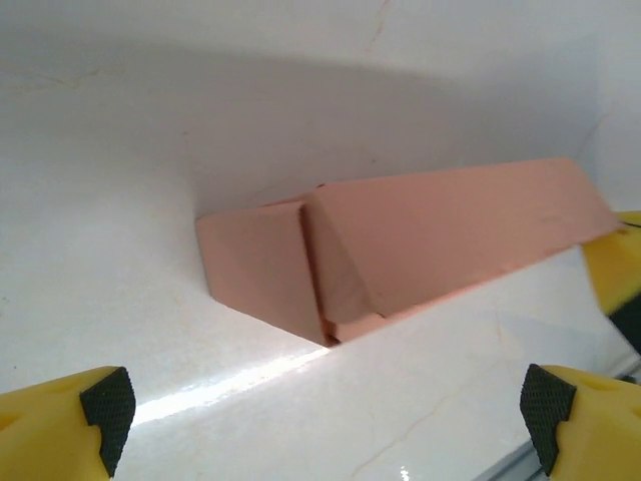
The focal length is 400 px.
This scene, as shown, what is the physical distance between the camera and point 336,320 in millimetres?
112

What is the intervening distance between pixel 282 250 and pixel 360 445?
0.623ft

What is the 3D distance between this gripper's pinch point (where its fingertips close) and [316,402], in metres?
0.155

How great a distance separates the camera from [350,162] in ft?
0.778

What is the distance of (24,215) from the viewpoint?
5.99 inches

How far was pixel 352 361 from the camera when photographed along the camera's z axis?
0.248 m

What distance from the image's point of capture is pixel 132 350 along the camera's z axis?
0.581 ft

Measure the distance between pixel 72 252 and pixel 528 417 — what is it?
0.171m

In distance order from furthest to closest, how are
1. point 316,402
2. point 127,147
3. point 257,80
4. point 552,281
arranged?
point 552,281
point 316,402
point 257,80
point 127,147

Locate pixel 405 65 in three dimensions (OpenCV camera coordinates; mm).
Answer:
(55, -114, 257)

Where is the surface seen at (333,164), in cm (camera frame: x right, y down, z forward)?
(0.7, -4.4, 23.1)

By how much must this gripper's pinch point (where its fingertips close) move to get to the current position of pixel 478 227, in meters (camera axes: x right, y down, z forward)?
(0.051, -0.039, 0.039)

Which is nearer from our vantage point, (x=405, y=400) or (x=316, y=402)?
(x=316, y=402)

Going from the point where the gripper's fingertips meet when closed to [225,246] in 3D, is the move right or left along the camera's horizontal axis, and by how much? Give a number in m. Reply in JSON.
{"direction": "left", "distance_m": 0.041}

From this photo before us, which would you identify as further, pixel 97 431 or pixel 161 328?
pixel 161 328

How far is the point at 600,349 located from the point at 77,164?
538 mm

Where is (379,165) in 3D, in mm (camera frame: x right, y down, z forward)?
(37, -47, 250)

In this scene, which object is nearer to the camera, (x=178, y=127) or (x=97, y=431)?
(x=97, y=431)

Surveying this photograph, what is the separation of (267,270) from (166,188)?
3.00 inches

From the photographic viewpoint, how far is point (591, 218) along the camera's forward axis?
0.170m

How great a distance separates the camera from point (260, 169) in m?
0.206

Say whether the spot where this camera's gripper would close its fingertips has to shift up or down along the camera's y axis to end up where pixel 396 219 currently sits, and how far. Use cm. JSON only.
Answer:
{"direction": "up", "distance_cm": 4.1}

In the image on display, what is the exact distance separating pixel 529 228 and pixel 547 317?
286 mm

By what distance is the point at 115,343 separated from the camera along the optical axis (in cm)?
17.3

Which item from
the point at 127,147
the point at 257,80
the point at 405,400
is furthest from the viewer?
the point at 405,400

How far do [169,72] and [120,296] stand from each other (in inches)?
4.05

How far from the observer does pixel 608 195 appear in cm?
43.8
